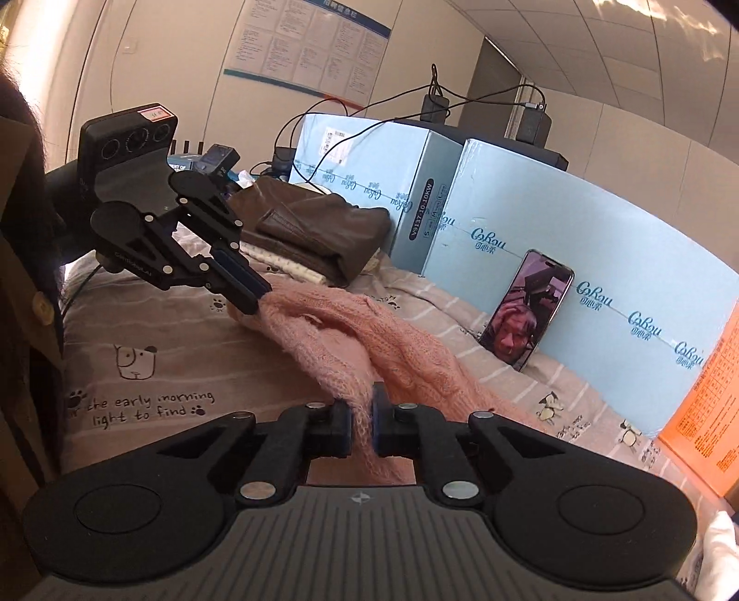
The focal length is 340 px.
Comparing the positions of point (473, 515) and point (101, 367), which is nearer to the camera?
point (473, 515)

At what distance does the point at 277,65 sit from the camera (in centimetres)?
185.1

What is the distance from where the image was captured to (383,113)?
8.346ft

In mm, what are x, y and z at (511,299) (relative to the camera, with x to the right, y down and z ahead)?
(213, -12, 444)

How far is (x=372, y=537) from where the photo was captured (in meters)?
0.044

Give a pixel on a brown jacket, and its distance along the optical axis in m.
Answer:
(319, 227), 0.511 m

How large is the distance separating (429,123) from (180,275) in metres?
0.595

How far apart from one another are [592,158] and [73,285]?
176.65 inches

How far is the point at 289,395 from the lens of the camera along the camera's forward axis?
27.8 cm

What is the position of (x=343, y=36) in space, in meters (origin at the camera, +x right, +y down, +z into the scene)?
(-0.102, -1.994, 1.966)

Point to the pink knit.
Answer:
(397, 342)

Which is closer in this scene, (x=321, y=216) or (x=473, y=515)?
(x=473, y=515)

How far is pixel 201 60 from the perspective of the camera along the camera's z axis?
1551 millimetres

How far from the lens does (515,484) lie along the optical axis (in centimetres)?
5.4

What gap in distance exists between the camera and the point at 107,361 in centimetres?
23.1

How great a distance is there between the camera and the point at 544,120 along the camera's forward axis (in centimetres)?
45.1

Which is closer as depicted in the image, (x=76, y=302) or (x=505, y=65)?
(x=76, y=302)

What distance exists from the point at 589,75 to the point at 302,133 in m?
3.622

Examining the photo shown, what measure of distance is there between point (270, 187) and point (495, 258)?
1.367 feet
